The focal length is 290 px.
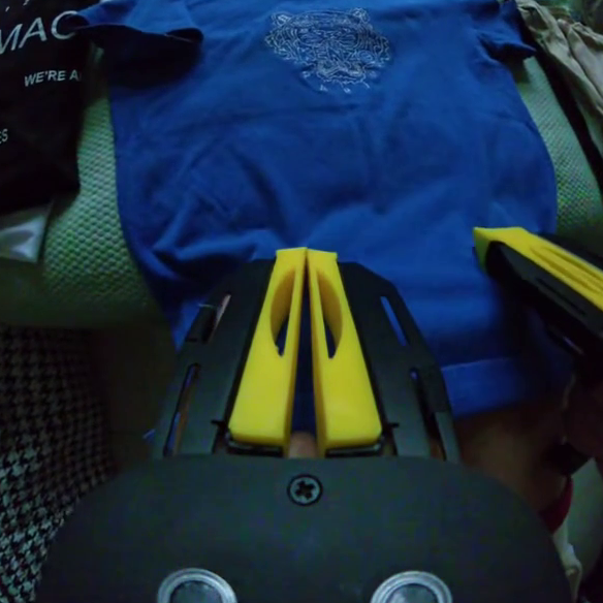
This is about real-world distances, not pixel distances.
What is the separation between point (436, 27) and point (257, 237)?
35.8 cm

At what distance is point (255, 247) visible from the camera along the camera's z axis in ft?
0.717

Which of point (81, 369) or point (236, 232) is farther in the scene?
point (81, 369)

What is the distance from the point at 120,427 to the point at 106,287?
0.587 m

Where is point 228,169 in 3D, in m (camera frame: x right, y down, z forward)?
(-0.062, -0.109, 0.223)

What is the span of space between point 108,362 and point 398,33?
2.762 ft

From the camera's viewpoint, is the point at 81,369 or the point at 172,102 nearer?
the point at 172,102

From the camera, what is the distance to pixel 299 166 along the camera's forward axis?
0.740 feet

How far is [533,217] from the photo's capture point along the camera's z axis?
0.238 m

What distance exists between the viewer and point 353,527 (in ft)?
0.151

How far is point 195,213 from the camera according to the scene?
22.2 cm

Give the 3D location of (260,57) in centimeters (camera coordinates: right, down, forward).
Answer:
(-4.3, -24.0, 22.3)

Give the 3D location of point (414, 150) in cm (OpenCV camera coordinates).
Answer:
(10.3, -13.6, 22.9)

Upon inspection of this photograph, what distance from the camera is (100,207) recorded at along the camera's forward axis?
0.215m

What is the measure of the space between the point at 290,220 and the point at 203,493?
20.4 cm

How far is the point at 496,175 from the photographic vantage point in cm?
23.3

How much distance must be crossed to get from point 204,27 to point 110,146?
17.3cm

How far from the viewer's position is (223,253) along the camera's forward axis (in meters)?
0.219

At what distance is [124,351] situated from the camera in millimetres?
628

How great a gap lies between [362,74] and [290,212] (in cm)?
17.0
